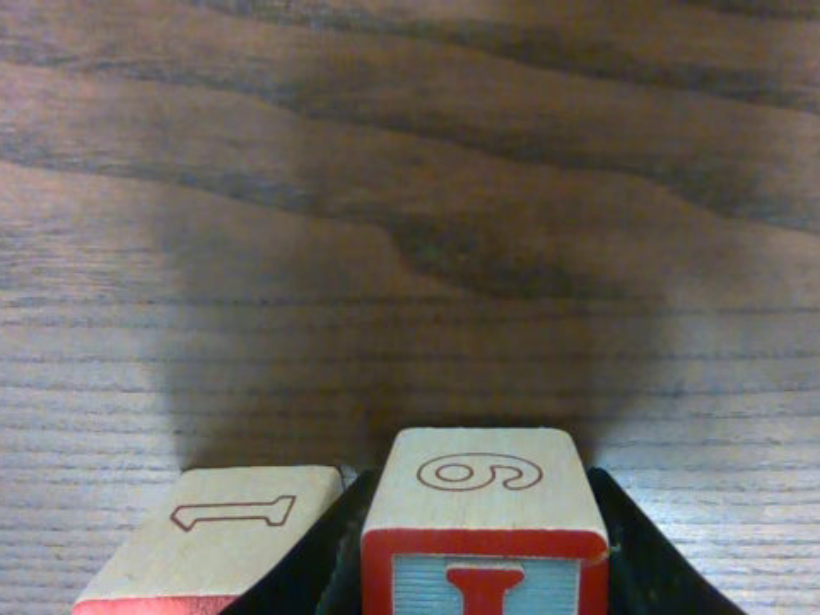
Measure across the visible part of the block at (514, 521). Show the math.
Real size ≈ 3.0 cm
Edge pixels: (366, 521), (602, 521)
Size in the image = 602 - 366 = 236 px
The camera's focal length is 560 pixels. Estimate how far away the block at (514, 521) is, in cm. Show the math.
Distance from the camera = focal length × real size / size in the image = 560 × 3.0 / 236 = 7.1 cm
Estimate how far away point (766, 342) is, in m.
0.094
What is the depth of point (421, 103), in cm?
8.2
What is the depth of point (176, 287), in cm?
9.0
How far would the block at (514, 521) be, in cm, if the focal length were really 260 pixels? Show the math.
Distance from the camera = focal length × real size / size in the image = 260 × 3.0 / 236 = 3.3 cm
